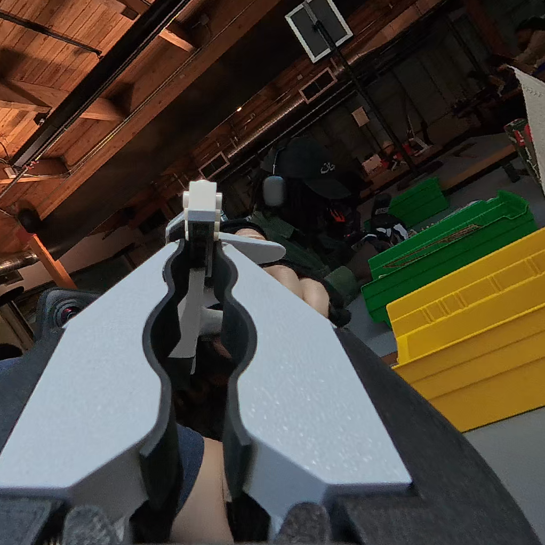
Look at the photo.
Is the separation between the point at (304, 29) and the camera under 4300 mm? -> yep
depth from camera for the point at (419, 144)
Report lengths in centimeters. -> about 465.9 cm
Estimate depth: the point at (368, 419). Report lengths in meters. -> about 0.077 m
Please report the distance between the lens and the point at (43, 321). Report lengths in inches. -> about 9.9 in
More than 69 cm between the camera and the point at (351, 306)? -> yep
